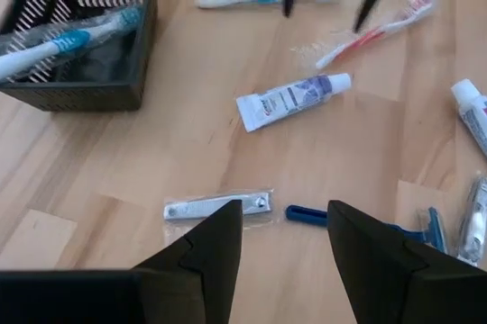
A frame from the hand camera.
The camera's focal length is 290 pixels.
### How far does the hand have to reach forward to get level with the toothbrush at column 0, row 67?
around 11.7 cm

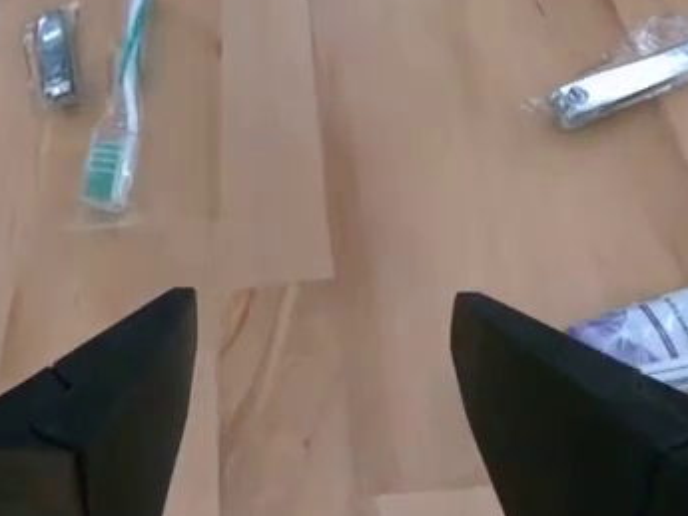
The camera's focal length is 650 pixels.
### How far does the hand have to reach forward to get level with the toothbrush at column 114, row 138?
around 19.5 cm

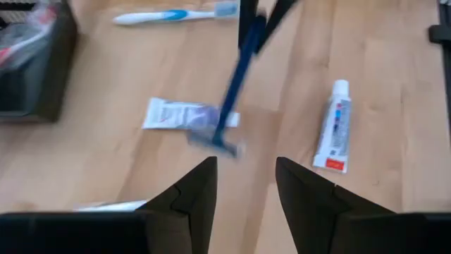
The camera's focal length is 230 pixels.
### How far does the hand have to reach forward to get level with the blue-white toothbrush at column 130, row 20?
around 21.5 cm

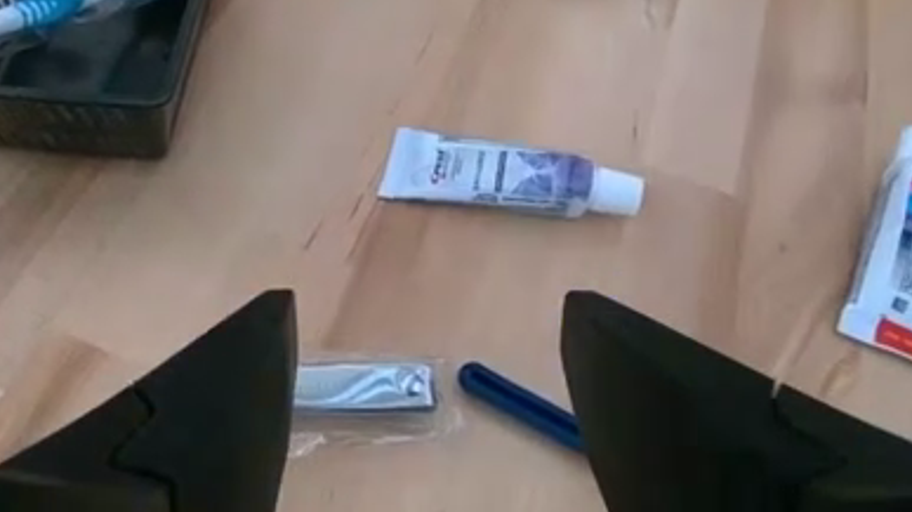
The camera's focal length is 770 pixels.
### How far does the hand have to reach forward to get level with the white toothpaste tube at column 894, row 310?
around 15.3 cm

